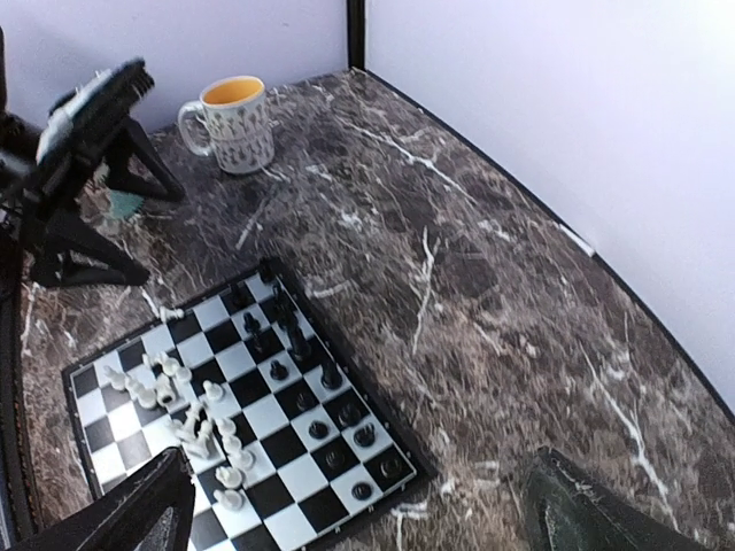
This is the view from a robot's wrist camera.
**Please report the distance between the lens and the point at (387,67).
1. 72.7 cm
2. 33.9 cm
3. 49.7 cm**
1

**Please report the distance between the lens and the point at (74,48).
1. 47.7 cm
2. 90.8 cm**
1

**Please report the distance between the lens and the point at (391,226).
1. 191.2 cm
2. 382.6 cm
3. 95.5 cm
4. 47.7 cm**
4

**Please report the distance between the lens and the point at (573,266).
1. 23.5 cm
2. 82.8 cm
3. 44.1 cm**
3

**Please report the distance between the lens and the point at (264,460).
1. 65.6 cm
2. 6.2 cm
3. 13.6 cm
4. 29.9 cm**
4

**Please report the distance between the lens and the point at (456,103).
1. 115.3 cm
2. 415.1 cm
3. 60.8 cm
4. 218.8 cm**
3

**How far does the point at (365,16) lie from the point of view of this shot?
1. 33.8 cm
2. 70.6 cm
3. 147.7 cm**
2

